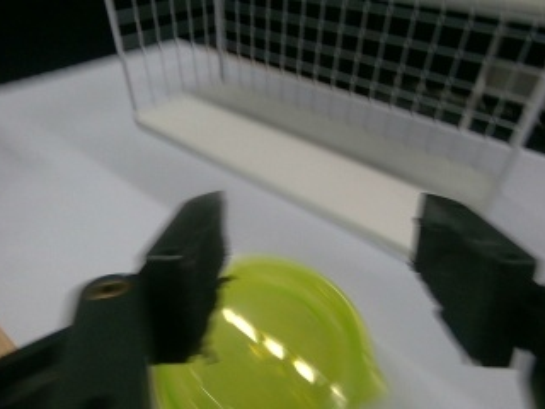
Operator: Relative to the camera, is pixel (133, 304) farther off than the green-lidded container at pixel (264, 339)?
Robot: No.
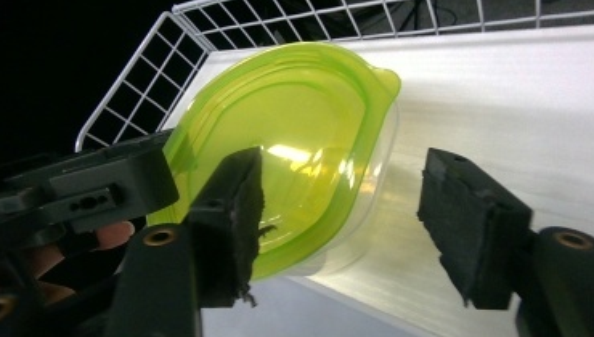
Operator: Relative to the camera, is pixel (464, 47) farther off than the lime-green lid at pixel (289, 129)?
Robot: Yes.
